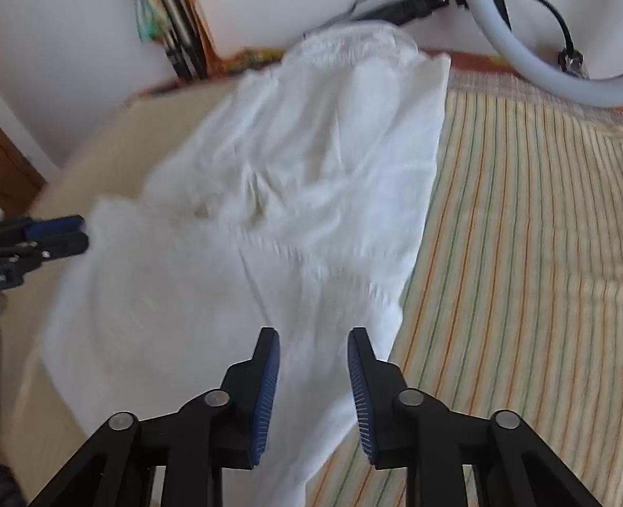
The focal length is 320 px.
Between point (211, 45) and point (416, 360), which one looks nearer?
point (416, 360)

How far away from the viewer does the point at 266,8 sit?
0.357m

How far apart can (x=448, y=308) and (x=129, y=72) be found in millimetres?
732

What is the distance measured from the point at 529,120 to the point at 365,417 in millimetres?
265

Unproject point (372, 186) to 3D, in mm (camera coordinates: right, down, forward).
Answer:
(39, -43, 201)

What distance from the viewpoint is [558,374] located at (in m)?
0.113

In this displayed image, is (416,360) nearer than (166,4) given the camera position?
Yes

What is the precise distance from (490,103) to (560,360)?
8.74 inches

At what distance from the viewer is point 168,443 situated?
0.066 meters

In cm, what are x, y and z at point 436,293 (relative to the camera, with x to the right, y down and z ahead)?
(6.5, 2.0, 15.8)

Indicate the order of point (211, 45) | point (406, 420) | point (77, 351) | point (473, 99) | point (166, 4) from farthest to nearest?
point (211, 45) > point (166, 4) > point (473, 99) > point (77, 351) > point (406, 420)

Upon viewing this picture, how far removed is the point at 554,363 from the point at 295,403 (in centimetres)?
12.8

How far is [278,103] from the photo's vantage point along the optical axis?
0.293 meters

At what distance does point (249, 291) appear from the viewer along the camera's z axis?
183 millimetres

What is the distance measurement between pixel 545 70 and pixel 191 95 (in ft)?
1.543

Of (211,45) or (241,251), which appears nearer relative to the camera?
(241,251)

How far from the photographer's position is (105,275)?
0.728 ft

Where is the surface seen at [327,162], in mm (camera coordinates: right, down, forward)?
(11, -64, 222)

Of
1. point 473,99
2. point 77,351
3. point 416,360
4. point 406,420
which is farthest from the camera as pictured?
point 473,99

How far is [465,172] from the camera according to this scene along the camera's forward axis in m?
0.198

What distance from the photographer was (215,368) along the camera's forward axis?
161mm

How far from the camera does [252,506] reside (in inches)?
4.43

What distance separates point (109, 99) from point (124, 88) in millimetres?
90
